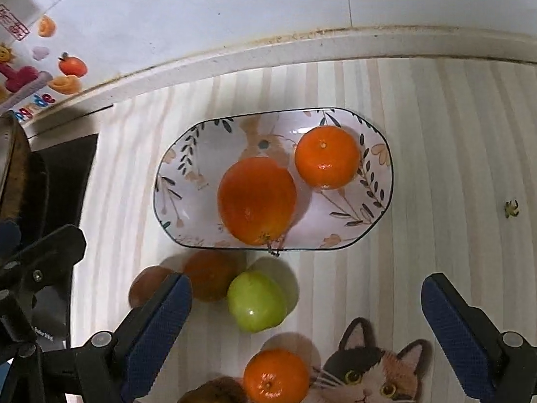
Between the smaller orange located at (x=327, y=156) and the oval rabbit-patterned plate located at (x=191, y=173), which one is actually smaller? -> the smaller orange
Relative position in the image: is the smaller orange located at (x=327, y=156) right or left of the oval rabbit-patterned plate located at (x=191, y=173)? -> right
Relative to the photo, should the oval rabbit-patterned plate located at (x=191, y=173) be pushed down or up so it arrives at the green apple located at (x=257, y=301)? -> down
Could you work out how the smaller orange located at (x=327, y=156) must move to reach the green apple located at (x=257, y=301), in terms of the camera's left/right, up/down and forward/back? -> left by 6.4cm, down by 13.1cm, back by 2.6cm
